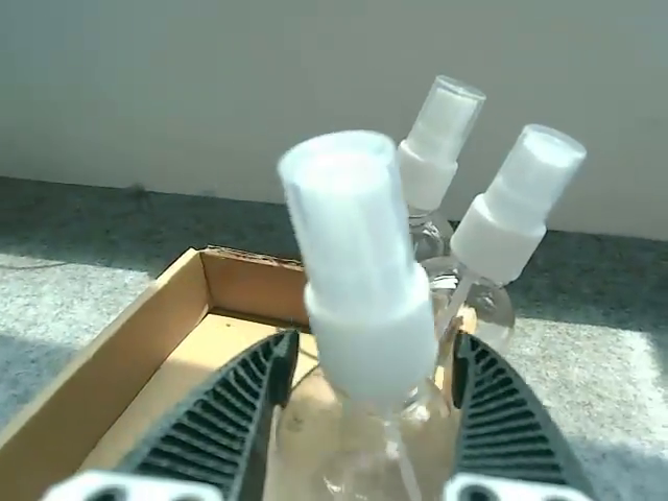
**Question:** Assuming grippers parked at each side edge of the image and the closer one picks things up, will the left gripper pick up the cardboard box at 219,300?
**Answer:** yes

**Question:** Treating the image as a 2D array with row 0 at the bottom, is the white cap at 430,150 in a lower-numbered row than the bottle at 499,232?
**Answer:** no

